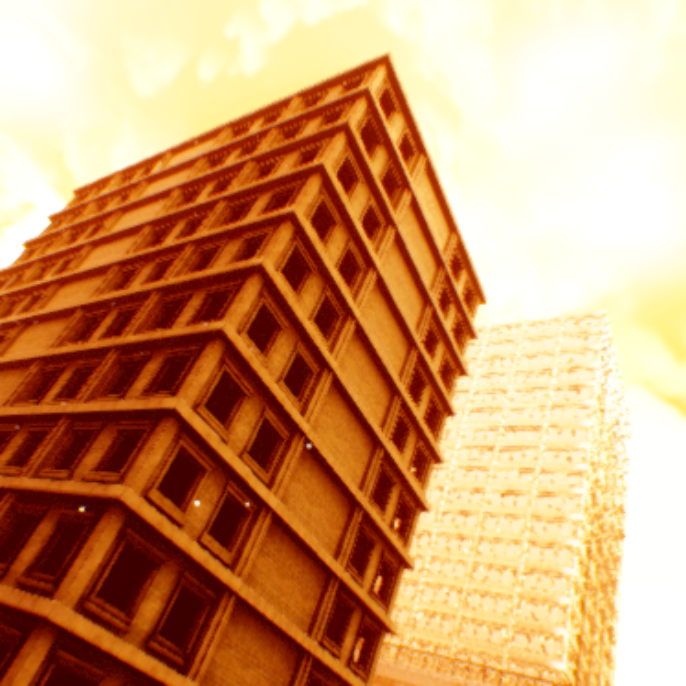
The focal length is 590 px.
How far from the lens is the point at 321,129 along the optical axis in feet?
85.5

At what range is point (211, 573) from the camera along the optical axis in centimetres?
1627

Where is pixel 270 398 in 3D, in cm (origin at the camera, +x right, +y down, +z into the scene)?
(-251, 193, 1970)

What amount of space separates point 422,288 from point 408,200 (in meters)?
4.36

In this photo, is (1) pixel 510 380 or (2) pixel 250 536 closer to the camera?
(2) pixel 250 536

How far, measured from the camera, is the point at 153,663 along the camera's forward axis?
14206 mm

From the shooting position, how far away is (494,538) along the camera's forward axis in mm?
62617

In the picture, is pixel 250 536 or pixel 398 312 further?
pixel 398 312

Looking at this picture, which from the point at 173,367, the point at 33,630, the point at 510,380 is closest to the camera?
the point at 33,630

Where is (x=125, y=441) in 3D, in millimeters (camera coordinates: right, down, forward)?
(-6545, 2949, 16974)

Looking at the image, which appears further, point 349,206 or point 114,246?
point 114,246

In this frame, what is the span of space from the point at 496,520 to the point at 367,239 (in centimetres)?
4744

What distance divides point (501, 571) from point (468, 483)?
11.7 metres

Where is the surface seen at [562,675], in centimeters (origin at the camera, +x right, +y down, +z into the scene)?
(1919, 2940, 5080)

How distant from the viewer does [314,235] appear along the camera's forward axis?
73.4 feet

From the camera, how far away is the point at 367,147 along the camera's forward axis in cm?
2910

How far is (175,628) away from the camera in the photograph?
1699cm

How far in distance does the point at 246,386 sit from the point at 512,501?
53604mm

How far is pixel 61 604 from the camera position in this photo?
12.4 m

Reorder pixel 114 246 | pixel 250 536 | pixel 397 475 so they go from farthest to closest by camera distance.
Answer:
pixel 114 246 > pixel 397 475 > pixel 250 536

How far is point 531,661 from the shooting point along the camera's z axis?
52.3 m

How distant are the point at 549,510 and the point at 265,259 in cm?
5312

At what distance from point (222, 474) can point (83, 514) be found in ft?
14.1
